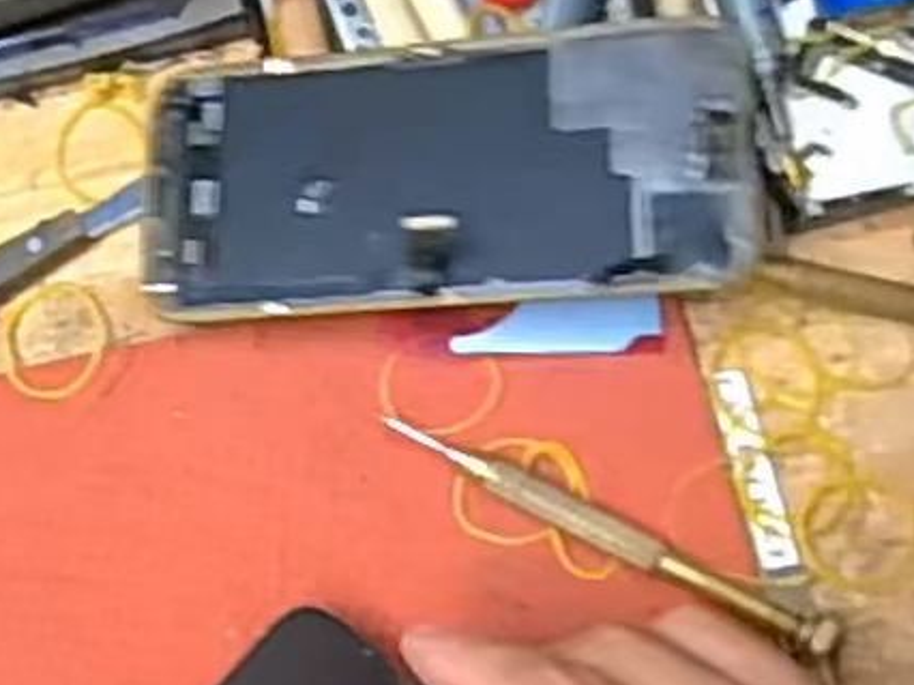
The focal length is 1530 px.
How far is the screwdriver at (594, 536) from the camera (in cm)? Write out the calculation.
Opposite edges: (384, 421), (837, 651)
Actual size across the view ≈ 11.8 cm
Size in pixels = √((837 - 384)² + (651 - 421)²) = 508 px
Depth = focal length · actual size / size in pixels = 1530 · 11.8 / 508 = 35.5 cm
